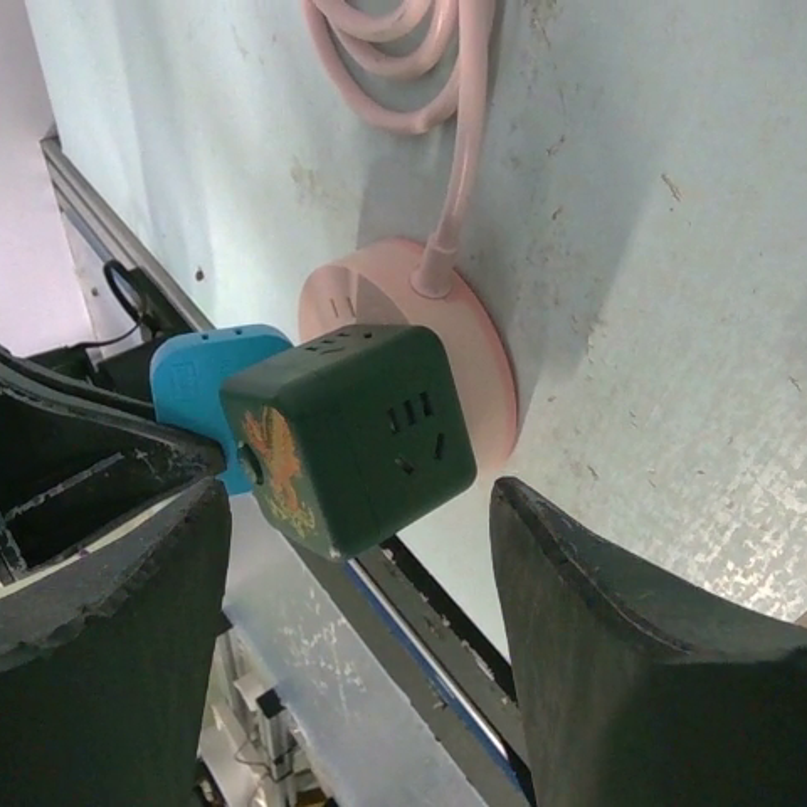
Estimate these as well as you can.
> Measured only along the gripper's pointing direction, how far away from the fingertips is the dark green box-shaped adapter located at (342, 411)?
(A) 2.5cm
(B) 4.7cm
(B)
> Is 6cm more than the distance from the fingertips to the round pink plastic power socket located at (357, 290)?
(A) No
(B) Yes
(A)
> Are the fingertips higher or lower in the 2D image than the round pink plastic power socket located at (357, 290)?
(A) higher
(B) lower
(B)
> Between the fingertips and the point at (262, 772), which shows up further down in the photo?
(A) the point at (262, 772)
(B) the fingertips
(A)
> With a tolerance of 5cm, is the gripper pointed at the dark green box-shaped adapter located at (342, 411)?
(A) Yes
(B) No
(A)
